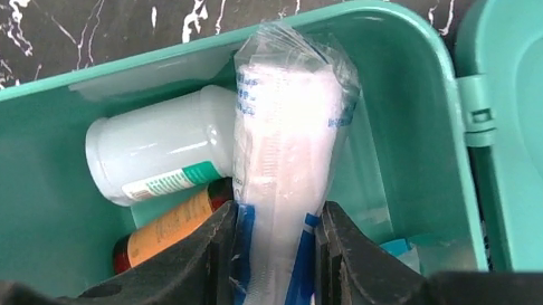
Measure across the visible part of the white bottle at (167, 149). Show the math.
Real size ≈ 4.2 cm
Edge pixels: (154, 104), (179, 189)
Size in pixels = sqrt((179 - 154)^2 + (189 - 104)^2) = 89 px
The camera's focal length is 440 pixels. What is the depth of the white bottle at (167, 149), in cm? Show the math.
Depth = focal length * real size / size in pixels = 440 * 4.2 / 89 = 20.8 cm
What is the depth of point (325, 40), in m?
0.13
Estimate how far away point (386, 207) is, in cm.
24.6
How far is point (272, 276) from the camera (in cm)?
12.7
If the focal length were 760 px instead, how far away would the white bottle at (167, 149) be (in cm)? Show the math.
Depth = focal length * real size / size in pixels = 760 * 4.2 / 89 = 35.9 cm
